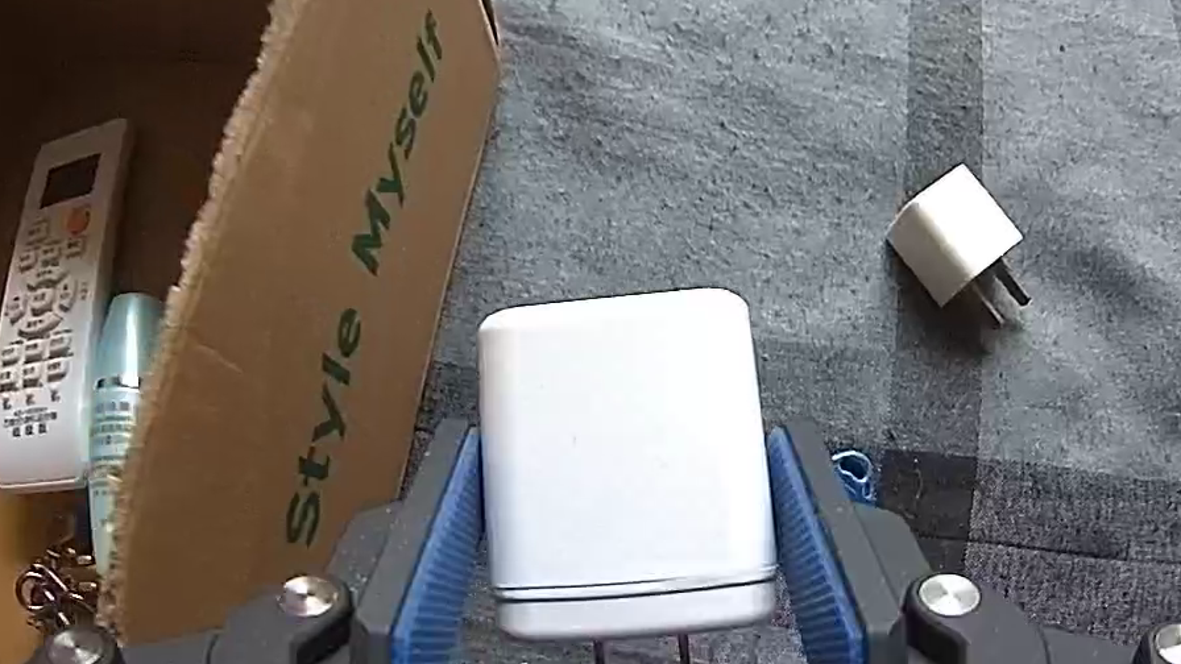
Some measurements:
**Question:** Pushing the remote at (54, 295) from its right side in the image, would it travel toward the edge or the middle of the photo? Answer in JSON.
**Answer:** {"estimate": "the edge"}

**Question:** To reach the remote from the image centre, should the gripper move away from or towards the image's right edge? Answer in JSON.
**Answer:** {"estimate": "away from"}

